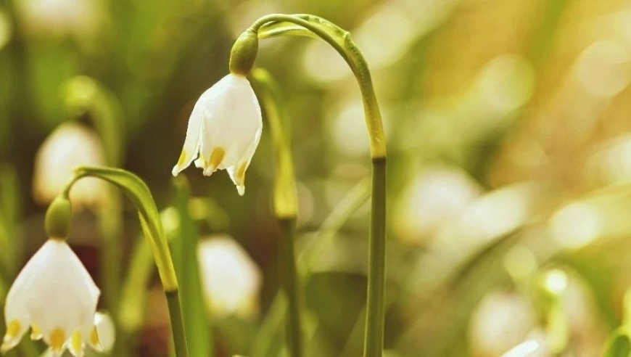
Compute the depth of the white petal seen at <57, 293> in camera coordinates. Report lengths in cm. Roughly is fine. The depth is 27 cm.
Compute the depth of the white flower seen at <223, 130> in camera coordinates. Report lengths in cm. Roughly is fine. The depth is 26 cm.
